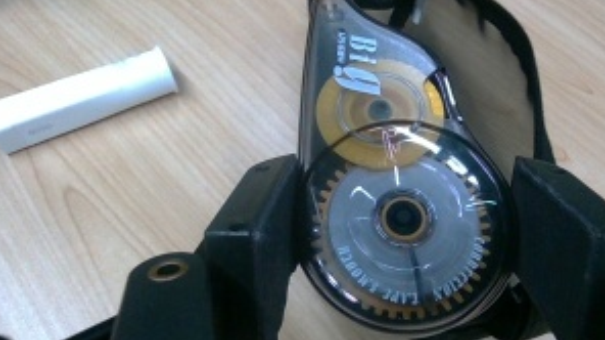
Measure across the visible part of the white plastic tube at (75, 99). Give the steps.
Actual size ≈ 2.3 cm
Edges: (68, 78), (83, 123)
Size in the image = √((83 − 68)² + (123 − 78)²) = 47 px
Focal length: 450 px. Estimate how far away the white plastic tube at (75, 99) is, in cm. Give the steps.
Depth = focal length × actual size / size in the image = 450 × 2.3 / 47 = 22.0 cm
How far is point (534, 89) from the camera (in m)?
0.184
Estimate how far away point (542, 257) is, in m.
0.081
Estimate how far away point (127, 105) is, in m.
0.236
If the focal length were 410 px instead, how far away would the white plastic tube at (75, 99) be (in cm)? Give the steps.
Depth = focal length × actual size / size in the image = 410 × 2.3 / 47 = 20.1 cm
